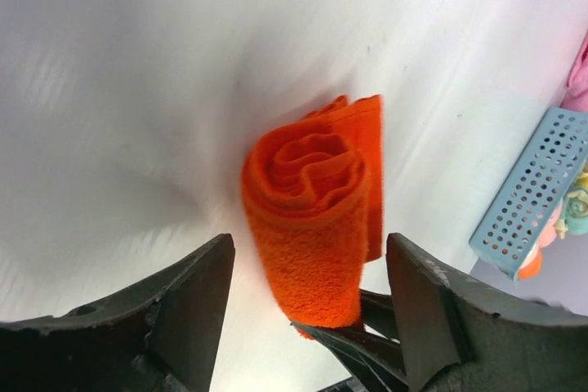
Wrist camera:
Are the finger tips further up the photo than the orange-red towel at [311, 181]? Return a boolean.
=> False.
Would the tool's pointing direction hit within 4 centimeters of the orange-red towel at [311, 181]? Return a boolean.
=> True
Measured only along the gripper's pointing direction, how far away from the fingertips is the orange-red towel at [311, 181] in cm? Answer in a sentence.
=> Along where the gripper points, the separation between its tips and the orange-red towel at [311, 181] is 1.0 centimeters.
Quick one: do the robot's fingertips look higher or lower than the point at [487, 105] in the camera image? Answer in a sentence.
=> The robot's fingertips are lower in the camera image.
